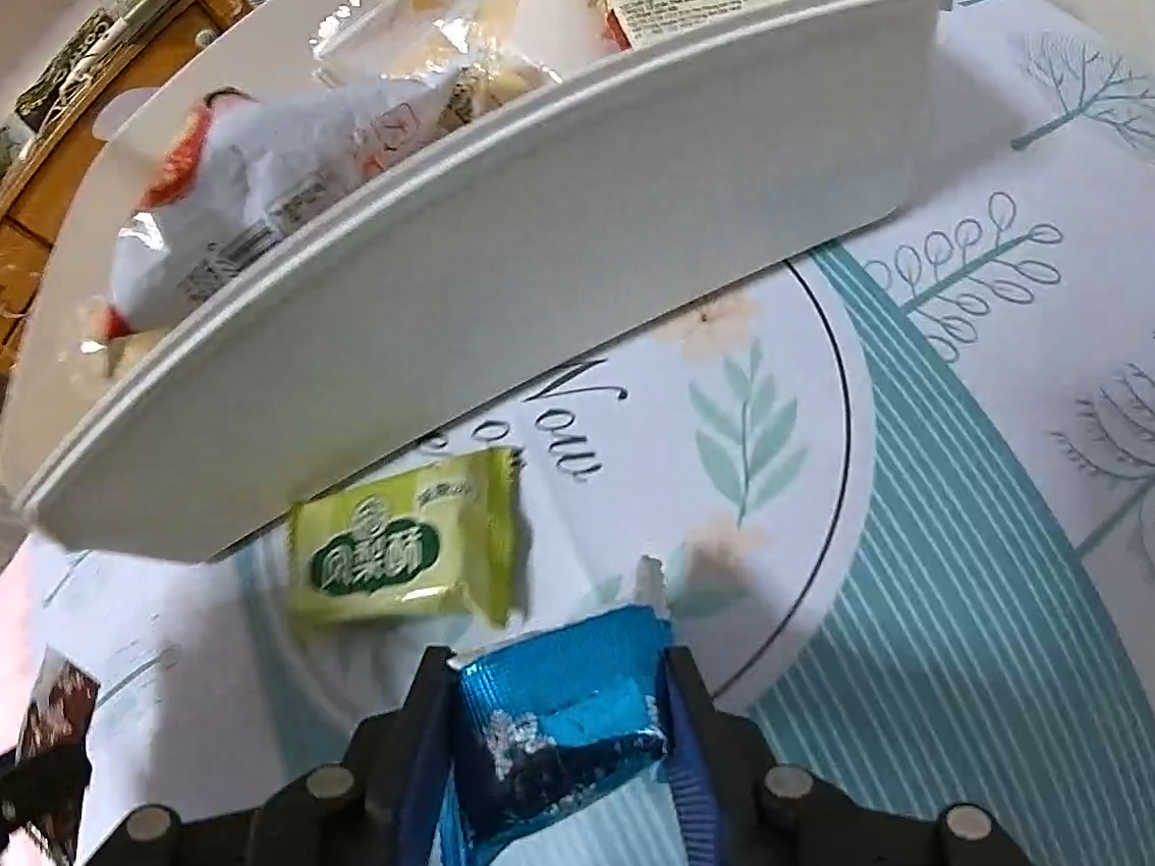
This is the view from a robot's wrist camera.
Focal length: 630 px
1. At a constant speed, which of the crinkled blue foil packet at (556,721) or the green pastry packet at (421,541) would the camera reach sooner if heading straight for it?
The crinkled blue foil packet
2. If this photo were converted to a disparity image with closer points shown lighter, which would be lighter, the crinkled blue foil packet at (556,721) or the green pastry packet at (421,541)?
The crinkled blue foil packet
